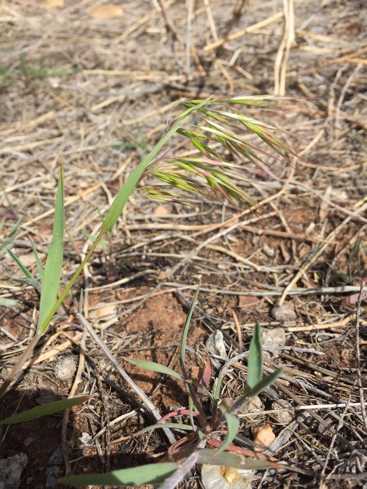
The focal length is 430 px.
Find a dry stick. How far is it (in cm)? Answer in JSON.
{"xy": [68, 410], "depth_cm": 15.9}
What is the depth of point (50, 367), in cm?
17.2
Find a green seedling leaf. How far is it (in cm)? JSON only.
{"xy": [53, 262], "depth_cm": 15.3}
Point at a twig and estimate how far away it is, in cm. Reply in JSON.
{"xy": [125, 375], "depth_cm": 15.0}
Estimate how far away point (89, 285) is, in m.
0.205
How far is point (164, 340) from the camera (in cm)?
17.8
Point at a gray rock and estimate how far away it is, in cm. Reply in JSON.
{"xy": [273, 341], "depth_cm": 17.6}
